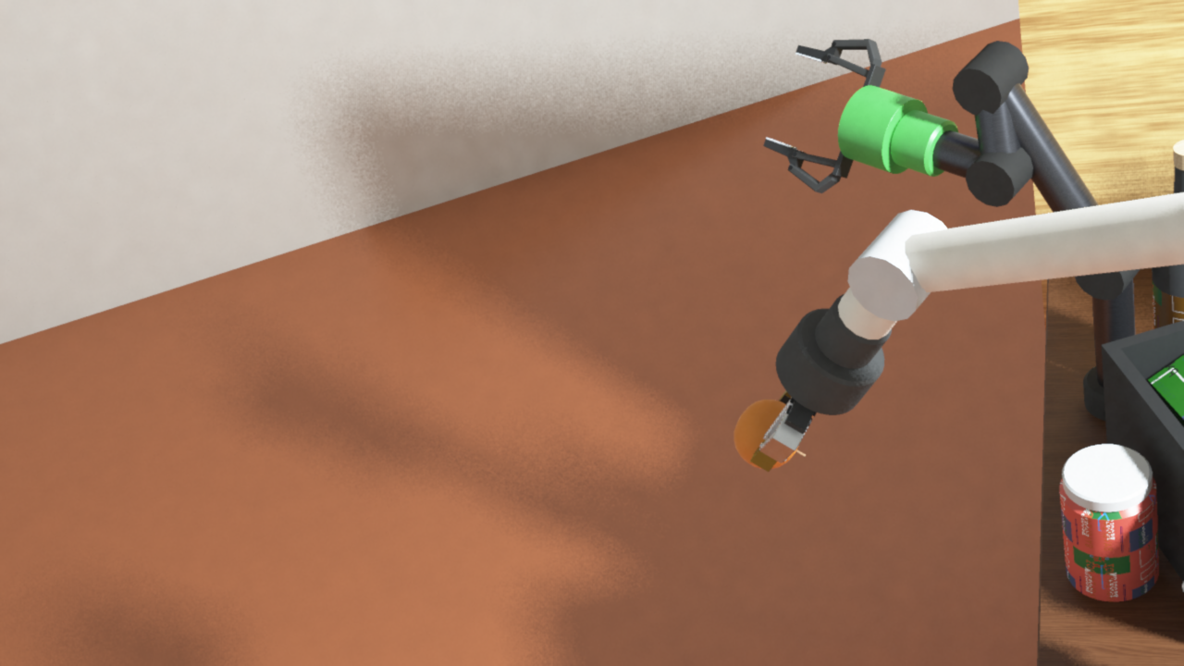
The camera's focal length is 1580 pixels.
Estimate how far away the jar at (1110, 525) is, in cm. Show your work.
Physical size ~ 14.5 cm
Edge pixels: (1104, 445), (1116, 600)
Size in the image = sqrt((1116 - 1104)**2 + (600 - 445)**2) = 155 px
Depth = focal length * physical size / size in the image = 1580 * 14.5 / 155 = 147.8 cm
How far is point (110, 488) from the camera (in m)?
3.296
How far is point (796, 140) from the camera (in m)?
3.779
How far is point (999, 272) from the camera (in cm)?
118.8
